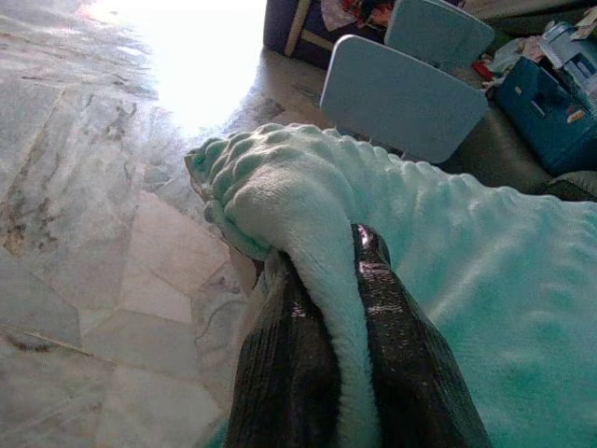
Judging by depth only, is the spot at x=485, y=315 nearer to the viewer than the spot at x=221, y=288?
[1] No
[2] Yes
-> 2
Estimate how far from the lens the spot at x=103, y=348 is.
[1] 14.0 inches
[2] 147.5 inches
[3] 67.3 inches
[4] 30.7 inches
-> 4
Estimate the distance from the camera to the spot at x=188, y=234.
[1] 40.2 inches
[2] 22.3 inches
-> 1
Say the depth of the spot at x=536, y=402.
[1] 3.6 inches
[2] 2.4 inches
[3] 5.3 inches
-> 1
In three-dimensional space, how far apart are the spot at x=485, y=315 and the spot at x=536, y=402?
[1] 2.0 inches
[2] 0.9 inches
-> 2
Is the spot at x=90, y=137 in front of the spot at x=340, y=62, as seen from the camera?
[1] Yes
[2] No
-> 2
